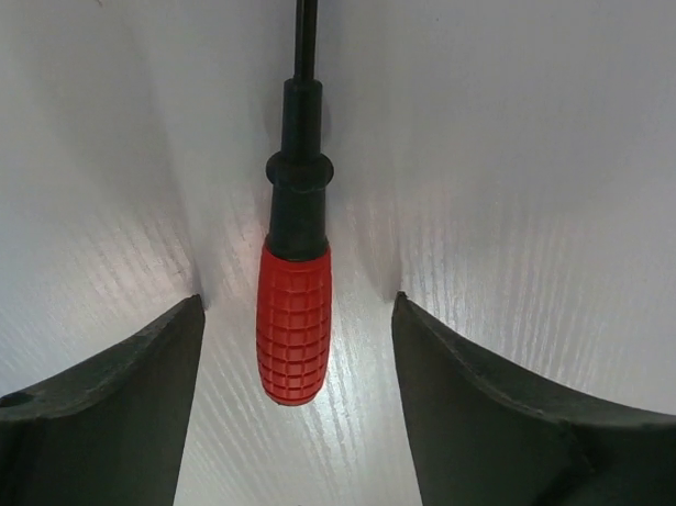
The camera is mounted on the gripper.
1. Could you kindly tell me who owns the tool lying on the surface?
I'm sorry, but I can't tell from the photo who owns the tool.
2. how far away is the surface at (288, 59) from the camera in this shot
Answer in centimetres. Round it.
roughly 11 centimetres
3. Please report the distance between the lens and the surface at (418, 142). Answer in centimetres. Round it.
roughly 12 centimetres
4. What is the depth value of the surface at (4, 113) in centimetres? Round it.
roughly 11 centimetres
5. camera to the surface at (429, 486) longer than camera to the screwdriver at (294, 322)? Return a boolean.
false
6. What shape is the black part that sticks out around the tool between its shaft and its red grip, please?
A rounded, ring-like collar
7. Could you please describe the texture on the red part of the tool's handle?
The red part has a raised grid of small, roughly rectangular bumps separated by grooves.
